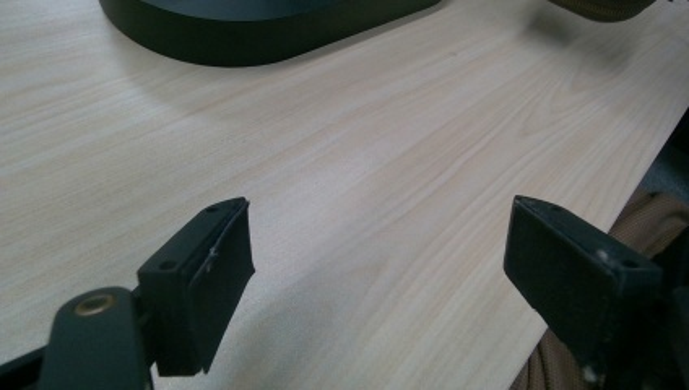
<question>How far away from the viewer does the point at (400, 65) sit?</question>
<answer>About 238 millimetres.</answer>
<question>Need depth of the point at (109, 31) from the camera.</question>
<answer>About 199 millimetres.</answer>
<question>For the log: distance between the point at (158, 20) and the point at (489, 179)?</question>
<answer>About 197 millimetres.</answer>
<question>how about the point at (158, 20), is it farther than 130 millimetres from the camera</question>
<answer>Yep.</answer>
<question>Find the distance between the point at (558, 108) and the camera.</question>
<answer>About 250 millimetres.</answer>
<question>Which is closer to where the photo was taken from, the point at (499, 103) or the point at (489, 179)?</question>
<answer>The point at (489, 179).</answer>
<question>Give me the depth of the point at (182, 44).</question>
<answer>About 190 millimetres.</answer>
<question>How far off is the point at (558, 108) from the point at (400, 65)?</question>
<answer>About 118 millimetres.</answer>
